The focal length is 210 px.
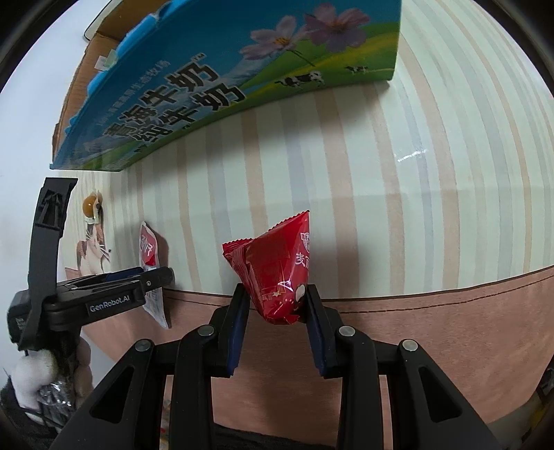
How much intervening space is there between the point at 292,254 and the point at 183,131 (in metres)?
0.174

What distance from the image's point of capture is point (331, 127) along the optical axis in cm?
14.5

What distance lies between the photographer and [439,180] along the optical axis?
0.395ft

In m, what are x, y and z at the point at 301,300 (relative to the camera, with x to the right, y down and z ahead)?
(0.012, 0.033, 0.104)

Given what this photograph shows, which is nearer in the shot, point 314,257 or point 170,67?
point 170,67

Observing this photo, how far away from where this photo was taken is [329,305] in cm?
16.4

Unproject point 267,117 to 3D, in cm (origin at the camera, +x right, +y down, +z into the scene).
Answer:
(-0.7, -9.9, 16.2)

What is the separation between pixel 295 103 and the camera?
151 mm

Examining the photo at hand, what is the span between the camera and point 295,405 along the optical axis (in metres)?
0.188

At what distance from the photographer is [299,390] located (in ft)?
0.605

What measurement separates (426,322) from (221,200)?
209 millimetres

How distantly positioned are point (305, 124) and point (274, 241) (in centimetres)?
10.4

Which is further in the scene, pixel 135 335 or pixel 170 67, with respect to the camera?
pixel 135 335

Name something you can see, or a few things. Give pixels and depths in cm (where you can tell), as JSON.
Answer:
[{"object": "striped tablecloth", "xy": [398, 194], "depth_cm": 13.4}, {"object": "red snack packet", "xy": [277, 273], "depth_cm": 9.9}, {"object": "white wall", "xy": [21, 138]}]

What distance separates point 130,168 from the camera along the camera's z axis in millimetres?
238

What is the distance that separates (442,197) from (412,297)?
8.0 centimetres

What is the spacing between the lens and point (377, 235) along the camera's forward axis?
0.472 ft

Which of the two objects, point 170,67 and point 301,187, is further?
point 301,187
